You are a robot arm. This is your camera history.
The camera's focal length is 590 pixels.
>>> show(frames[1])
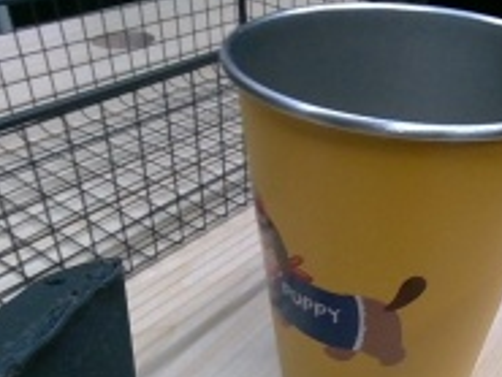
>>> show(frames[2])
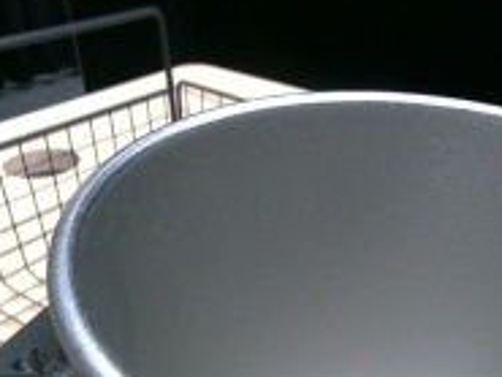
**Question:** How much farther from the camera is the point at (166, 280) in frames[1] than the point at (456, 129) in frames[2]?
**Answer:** 15.3cm

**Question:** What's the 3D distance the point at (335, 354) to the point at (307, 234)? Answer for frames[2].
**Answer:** 2.6cm

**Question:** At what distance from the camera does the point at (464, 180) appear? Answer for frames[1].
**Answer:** 10.6cm

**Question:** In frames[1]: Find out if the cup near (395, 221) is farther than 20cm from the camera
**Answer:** No

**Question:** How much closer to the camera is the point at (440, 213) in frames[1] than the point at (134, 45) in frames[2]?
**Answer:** 148.8cm

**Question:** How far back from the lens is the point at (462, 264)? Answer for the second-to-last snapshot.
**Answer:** 12.0cm

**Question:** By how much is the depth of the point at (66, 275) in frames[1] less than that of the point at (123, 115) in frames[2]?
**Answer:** 44.6cm

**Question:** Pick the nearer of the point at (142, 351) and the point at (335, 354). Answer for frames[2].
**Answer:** The point at (142, 351)

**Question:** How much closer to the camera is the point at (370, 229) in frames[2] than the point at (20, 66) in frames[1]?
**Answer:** 36.9cm

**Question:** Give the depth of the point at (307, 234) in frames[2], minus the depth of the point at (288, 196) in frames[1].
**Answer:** -2.8cm

